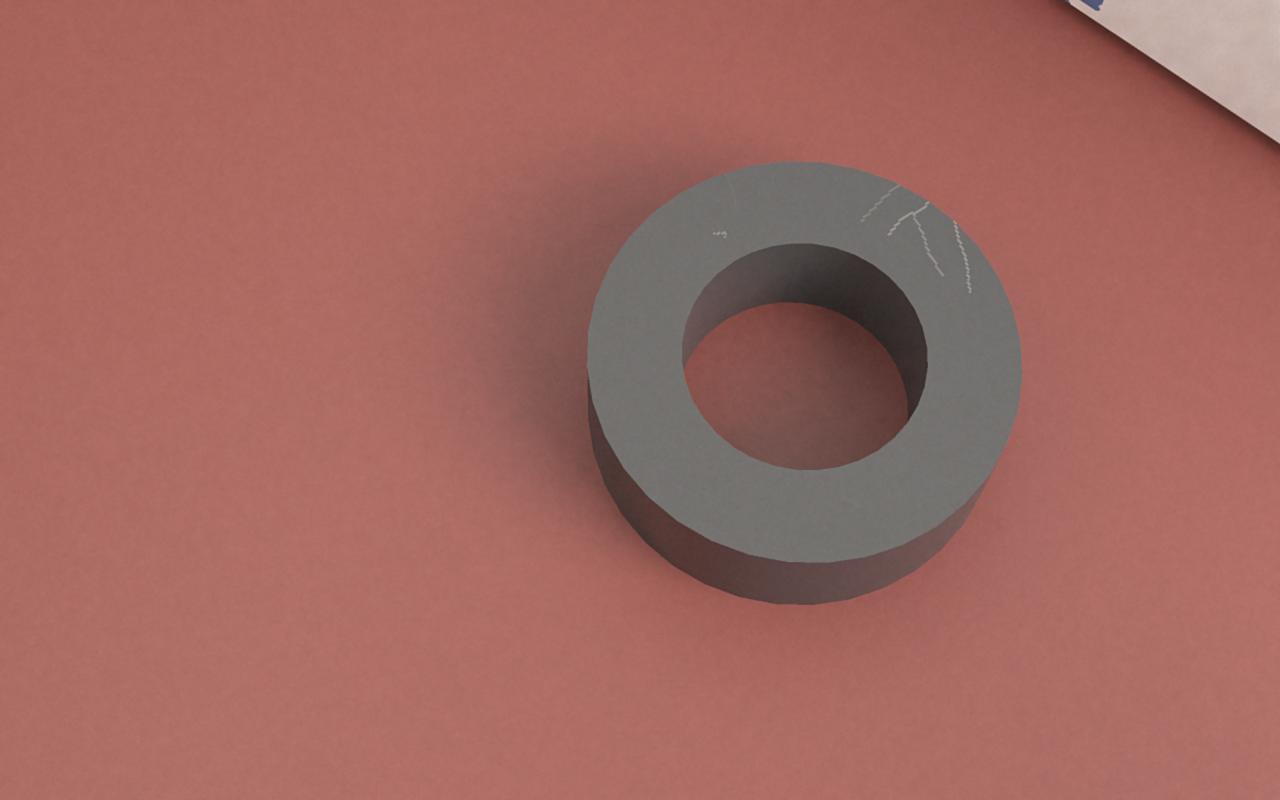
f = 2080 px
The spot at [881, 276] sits 27.5cm from the camera.
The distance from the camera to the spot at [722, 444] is 26.5cm.
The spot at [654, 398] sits 26.7cm from the camera.
